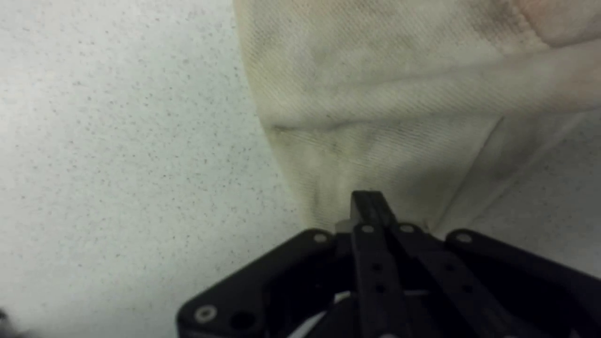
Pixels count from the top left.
From where this photo was taken, how far away is the towel seen at (404, 89) in millimetres?
Around 179 millimetres.
I need the actual distance from the towel seen at (404, 89) to point (450, 288), not the on-screen one. Give it in millimetres.
Roughly 117 millimetres in a straight line.
Give me the depth of point (485, 302). Give it in millimetres.
It's 83 millimetres away.
Point (18, 283) — depth in millimetres?
It's roughly 317 millimetres from the lens.
